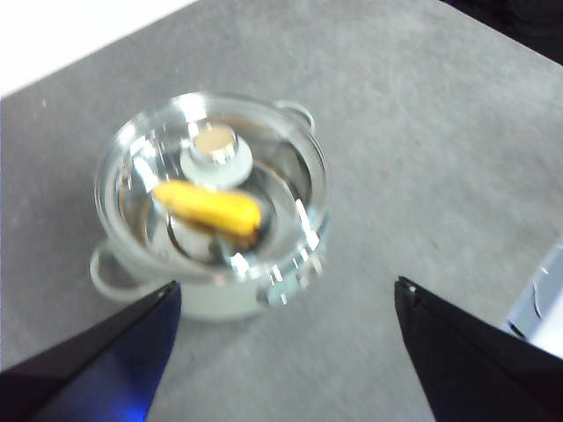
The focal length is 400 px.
The sideways and vertical offset from the gripper's axis to the pot @ (x=212, y=300) is 77 millimetres to the left and 155 millimetres down.
To reach the yellow corn @ (x=209, y=207), the hand has to go left.
As far as I can tell, the yellow corn @ (x=209, y=207) is 478 millimetres from the camera.
Measured along the approach axis, the fingertips are short of the pot @ (x=212, y=300) by 234 millimetres.
